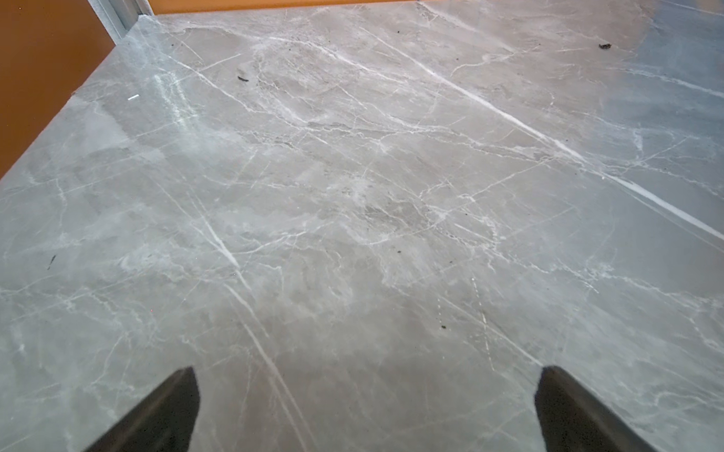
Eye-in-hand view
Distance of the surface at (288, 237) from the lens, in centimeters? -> The surface at (288, 237) sits about 20.2 cm away.
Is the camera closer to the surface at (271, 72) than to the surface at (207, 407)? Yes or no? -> No.
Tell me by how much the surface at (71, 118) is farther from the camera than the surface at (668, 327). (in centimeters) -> 12.1 cm behind.
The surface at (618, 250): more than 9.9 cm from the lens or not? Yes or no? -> Yes.
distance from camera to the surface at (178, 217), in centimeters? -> It's 21.6 cm away.
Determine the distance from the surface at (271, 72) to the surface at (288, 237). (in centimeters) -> It comes to 15.9 cm.
